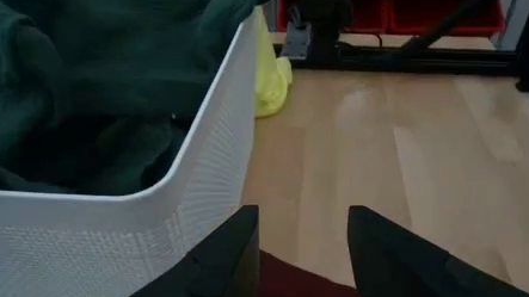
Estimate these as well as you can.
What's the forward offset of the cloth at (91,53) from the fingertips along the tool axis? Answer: 24.7 cm
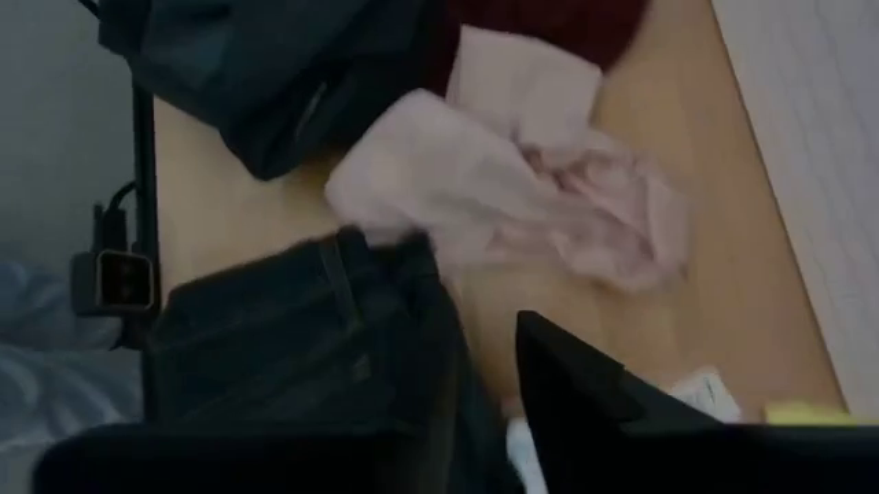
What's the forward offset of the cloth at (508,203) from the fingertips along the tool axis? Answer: 21.0 cm
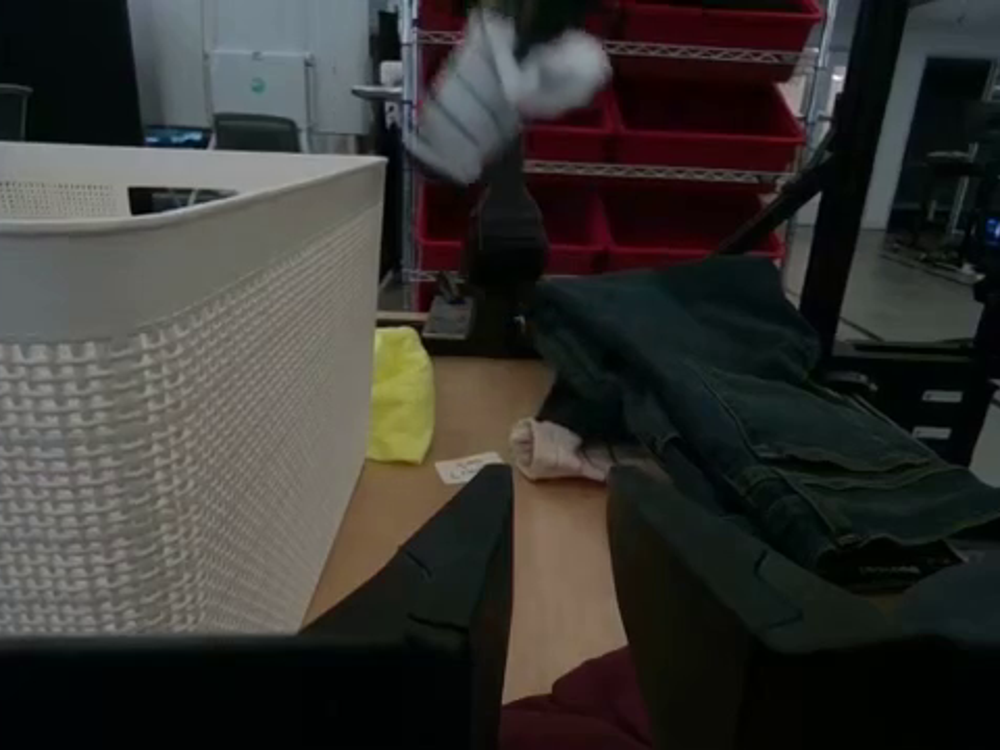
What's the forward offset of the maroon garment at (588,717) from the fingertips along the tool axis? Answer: 11.8 cm
